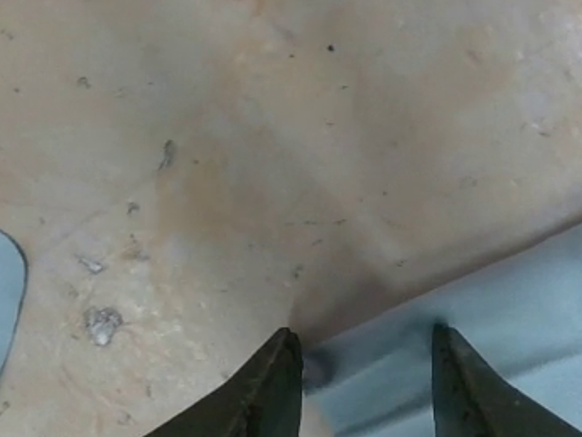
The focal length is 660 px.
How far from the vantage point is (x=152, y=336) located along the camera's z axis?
156 millimetres

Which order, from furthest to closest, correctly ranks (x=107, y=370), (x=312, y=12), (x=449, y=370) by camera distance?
(x=107, y=370) → (x=312, y=12) → (x=449, y=370)

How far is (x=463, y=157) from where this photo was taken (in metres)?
0.14

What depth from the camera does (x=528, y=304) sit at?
14.2cm

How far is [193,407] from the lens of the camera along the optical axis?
9.9cm

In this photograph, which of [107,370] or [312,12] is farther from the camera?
[107,370]

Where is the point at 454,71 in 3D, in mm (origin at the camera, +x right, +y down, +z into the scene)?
(34, -30, 135)

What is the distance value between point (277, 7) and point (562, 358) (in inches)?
3.89

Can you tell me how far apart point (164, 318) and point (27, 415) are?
44 mm

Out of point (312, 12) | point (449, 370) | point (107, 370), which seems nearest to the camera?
point (449, 370)

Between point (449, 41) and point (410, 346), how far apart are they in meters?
0.07

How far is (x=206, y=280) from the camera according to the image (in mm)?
151

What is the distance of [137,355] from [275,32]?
0.261 feet

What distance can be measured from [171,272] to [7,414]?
0.185 ft

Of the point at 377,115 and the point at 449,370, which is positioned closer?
the point at 449,370

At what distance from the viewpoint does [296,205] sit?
0.14 m

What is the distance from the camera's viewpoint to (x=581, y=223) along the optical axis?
13.7 centimetres

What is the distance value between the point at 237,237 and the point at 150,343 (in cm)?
3.3

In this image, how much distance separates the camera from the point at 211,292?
0.498 ft

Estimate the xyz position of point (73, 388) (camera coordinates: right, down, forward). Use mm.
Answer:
(-52, 41, 161)

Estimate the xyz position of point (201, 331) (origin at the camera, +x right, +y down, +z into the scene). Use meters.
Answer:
(-0.020, 0.026, 0.154)

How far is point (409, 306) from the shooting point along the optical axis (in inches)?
5.74
